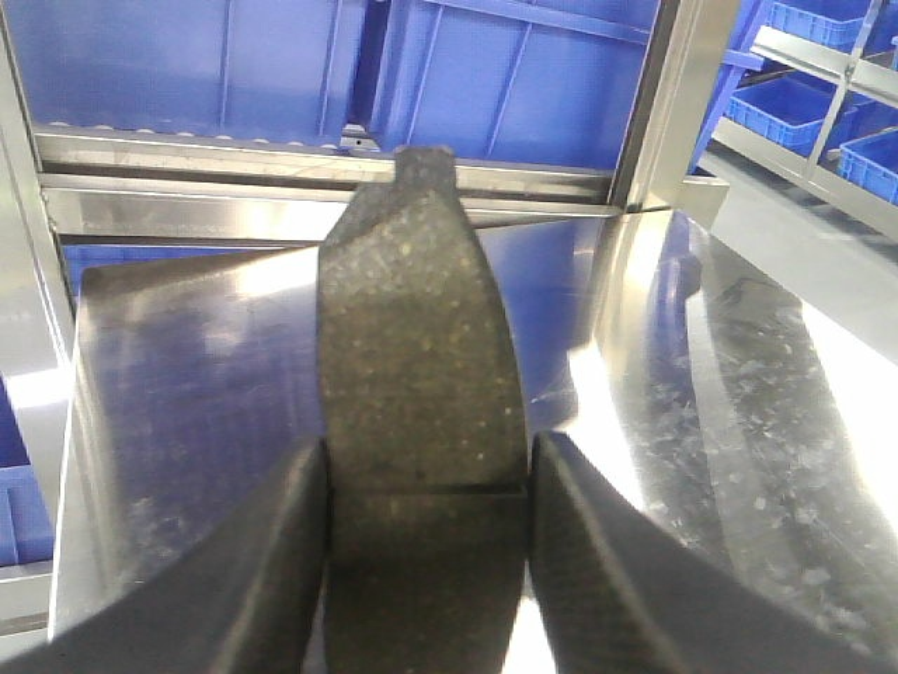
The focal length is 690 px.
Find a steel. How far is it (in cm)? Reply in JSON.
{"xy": [691, 35], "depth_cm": 66.2}
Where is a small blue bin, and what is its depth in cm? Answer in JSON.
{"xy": [242, 69], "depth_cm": 66.4}
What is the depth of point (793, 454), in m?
0.470
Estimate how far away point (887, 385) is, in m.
0.538
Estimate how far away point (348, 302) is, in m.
0.110
